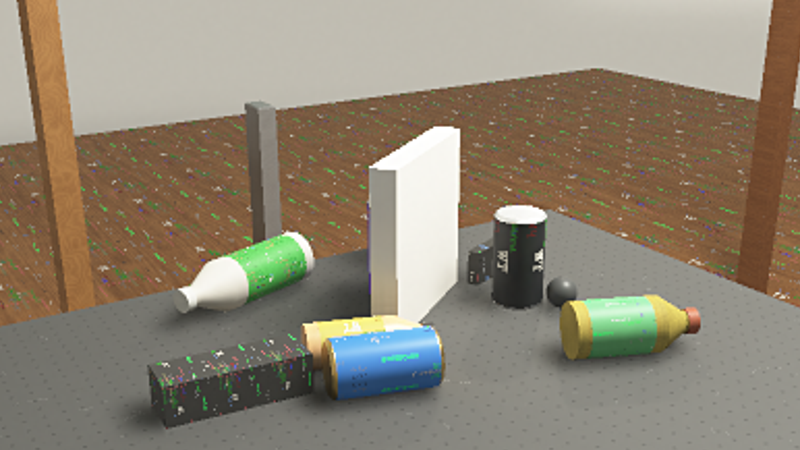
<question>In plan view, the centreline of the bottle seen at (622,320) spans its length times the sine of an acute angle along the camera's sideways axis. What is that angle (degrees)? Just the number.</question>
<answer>80</answer>
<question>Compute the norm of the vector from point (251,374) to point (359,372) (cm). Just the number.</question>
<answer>11</answer>
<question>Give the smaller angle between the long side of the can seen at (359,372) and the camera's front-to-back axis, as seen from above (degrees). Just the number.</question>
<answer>74</answer>
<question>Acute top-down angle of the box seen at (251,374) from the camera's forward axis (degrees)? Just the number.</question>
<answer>62</answer>
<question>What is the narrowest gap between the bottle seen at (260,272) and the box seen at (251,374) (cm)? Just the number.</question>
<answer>17</answer>
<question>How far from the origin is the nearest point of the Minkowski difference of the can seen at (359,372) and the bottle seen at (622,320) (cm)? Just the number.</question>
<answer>16</answer>
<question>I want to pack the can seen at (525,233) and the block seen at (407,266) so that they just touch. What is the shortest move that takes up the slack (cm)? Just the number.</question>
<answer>6</answer>
